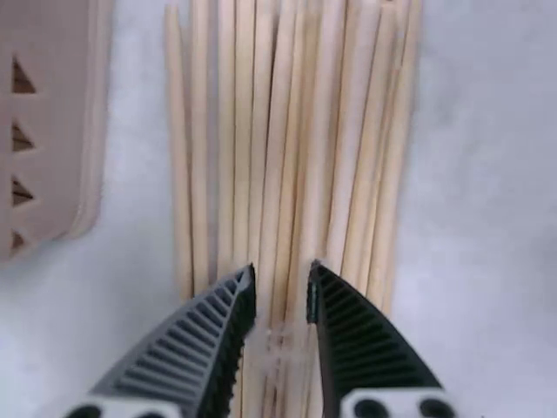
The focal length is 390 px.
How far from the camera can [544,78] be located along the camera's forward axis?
117 millimetres

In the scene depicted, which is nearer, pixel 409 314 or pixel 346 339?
pixel 346 339

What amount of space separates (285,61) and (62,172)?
8.3cm

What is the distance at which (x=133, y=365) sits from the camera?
3.86 inches

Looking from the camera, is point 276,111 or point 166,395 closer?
point 166,395

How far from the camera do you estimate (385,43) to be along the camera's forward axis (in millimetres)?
123

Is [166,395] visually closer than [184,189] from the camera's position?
Yes

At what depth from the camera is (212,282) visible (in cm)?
15.8

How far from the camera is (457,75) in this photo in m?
0.12

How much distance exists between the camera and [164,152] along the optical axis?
5.55 inches

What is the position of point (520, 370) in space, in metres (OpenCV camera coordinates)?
(0.093, 0.061, 0.146)

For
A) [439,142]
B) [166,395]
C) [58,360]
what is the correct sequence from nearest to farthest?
1. [166,395]
2. [439,142]
3. [58,360]

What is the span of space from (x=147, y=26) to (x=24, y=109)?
0.154 ft

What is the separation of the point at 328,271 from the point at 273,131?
52mm

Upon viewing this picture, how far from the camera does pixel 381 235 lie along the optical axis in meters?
0.14

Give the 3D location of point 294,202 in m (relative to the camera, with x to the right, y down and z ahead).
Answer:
(0.009, -0.001, 0.147)

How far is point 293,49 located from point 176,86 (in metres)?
0.04

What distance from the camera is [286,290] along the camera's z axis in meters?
0.15

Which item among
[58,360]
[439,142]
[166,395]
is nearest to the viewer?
[166,395]

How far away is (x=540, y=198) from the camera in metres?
0.13

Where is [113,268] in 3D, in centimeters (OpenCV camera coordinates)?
(-6.1, 2.5, 15.5)

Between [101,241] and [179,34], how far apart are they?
0.08m

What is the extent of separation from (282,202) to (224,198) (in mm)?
22
